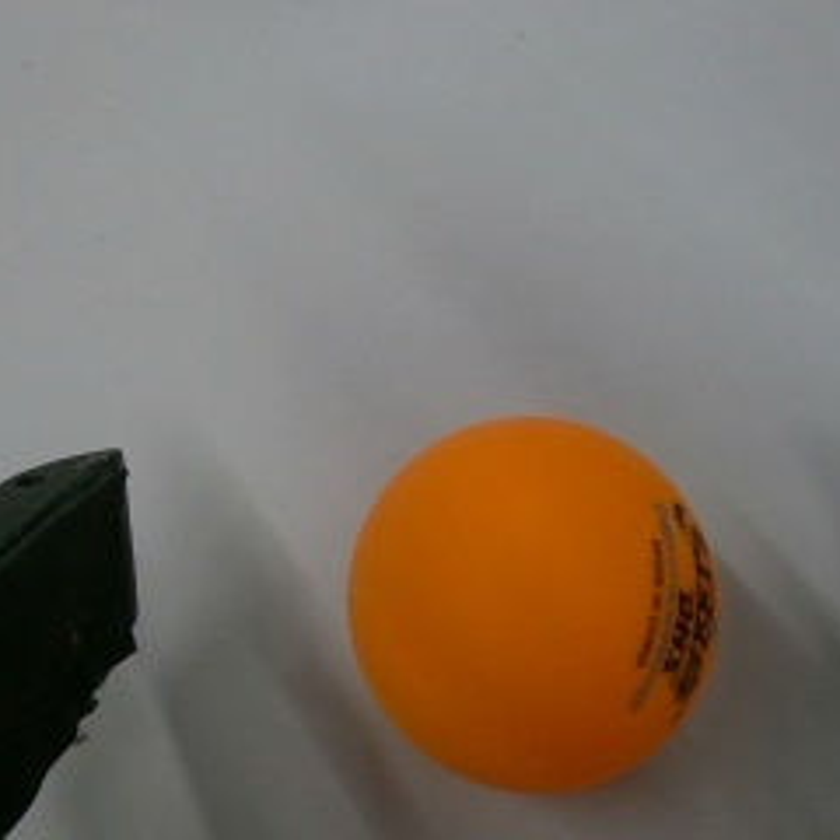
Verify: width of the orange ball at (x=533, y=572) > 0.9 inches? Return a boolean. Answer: True
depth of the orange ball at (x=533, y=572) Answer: It's about 2.7 inches away.
